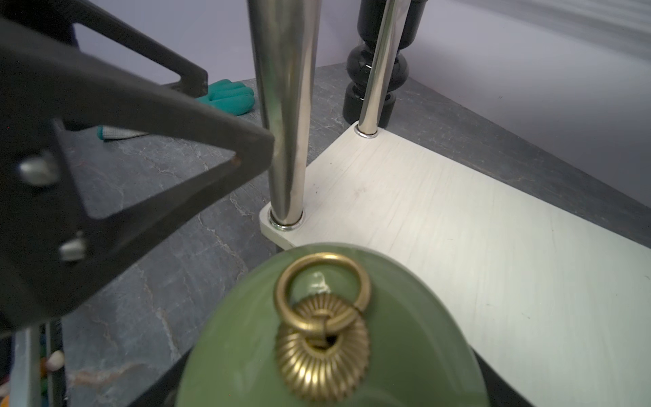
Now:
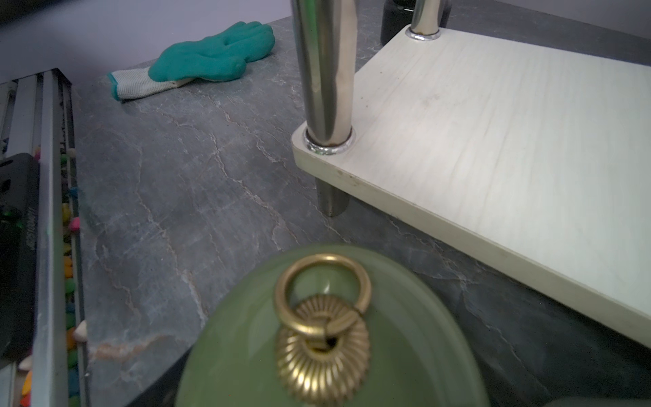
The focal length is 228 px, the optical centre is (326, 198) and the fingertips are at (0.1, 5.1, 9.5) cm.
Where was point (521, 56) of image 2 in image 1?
[425, 164]
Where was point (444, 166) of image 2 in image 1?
[360, 244]
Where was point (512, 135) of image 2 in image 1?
[405, 226]
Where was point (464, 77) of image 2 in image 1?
[385, 175]
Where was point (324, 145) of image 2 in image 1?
[282, 224]
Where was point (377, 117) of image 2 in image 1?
[322, 202]
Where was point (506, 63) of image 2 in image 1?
[415, 168]
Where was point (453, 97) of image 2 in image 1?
[375, 191]
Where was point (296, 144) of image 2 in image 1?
[263, 222]
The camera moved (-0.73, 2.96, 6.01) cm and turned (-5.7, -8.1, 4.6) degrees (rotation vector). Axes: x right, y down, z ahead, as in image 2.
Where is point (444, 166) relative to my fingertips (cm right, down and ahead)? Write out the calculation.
In image 1: (360, 244)
Lens distortion: small, but non-square pixels can throw off triangulation
Estimated depth ≈ 11.6 cm
Right of the camera = (x − centre x) × depth ÷ focal length = (444 − 326) × 11.6 ÷ 228 = 6.0 cm
Down from the camera = (y − centre y) × depth ÷ focal length = (166 − 198) × 11.6 ÷ 228 = -1.6 cm
Offset = (right, down, depth) − fingertips = (6.0, -1.6, 11.6) − (0.1, 5.1, 9.5) = (5.9, -6.7, 2.1) cm
Would closing now pinch that exact spot? no
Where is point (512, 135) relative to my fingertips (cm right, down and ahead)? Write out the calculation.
In image 1: (405, 226)
Lens distortion: small
Without the rotation = (405, 226) rotated by (5.7, 8.1, -4.6) degrees = (444, 196)
Shift in x = 444 − 512 = -68 px
Pixels from centre = 444 − 326 = 118 px
Depth = (focal length × move right − pixels from centre × move ahead) ÷ shift = (228 × (-0.73) − 118 × 6.01) ÷ (-68) = (-166.44 − 709.18) ÷ (-68) = -875.62 ÷ (-68) = 12.9 cm
Right of the camera ≈ 10.5 cm
Down from the camera ≈ -3.3 cm
Offset = (right, down, depth) − fingertips = (10.5, -3.3, 12.9) − (0.1, 5.1, 9.5) = (10.4, -8.4, 3.4) cm
Would closing now pinch that exact spot? no
